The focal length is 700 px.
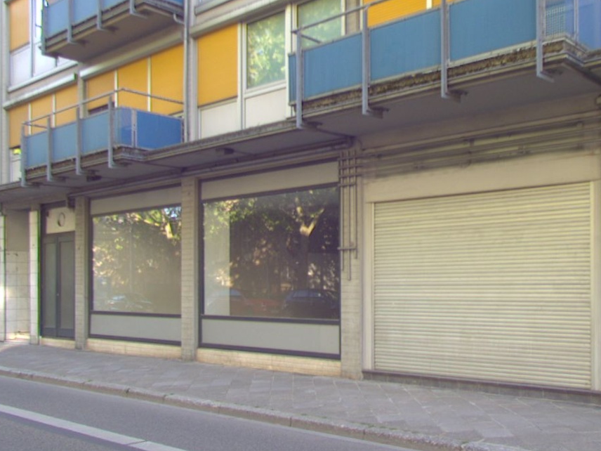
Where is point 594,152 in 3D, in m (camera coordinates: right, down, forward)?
(3.44, -0.83, 8.13)

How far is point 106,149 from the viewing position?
12.7 meters

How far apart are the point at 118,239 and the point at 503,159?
10281mm

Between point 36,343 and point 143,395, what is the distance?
844cm

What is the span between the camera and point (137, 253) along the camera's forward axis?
16.9 m

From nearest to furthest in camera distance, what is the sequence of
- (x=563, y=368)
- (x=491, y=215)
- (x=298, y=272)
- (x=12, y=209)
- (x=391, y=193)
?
(x=563, y=368)
(x=491, y=215)
(x=391, y=193)
(x=12, y=209)
(x=298, y=272)

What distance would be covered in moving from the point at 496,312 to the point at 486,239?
93 cm

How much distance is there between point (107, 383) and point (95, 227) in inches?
228

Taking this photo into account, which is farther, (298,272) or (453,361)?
(298,272)

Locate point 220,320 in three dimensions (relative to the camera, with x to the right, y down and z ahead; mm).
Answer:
(-1425, 1670, 12626)

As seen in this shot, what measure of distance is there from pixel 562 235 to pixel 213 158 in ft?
20.4

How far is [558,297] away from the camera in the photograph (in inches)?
328

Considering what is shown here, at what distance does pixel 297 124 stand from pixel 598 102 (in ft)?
13.2

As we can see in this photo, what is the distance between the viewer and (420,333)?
31.7ft

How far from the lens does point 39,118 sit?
1455 cm

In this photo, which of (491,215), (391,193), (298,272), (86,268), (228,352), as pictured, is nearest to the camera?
(491,215)

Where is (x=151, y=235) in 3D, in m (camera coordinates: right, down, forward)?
(-3.61, 0.26, 17.22)

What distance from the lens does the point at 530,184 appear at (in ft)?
28.5

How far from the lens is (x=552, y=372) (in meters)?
8.28

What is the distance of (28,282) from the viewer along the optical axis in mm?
19129

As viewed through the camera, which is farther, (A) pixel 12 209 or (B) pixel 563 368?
(A) pixel 12 209

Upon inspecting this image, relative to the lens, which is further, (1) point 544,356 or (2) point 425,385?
(2) point 425,385

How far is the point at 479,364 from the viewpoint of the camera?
29.6 feet
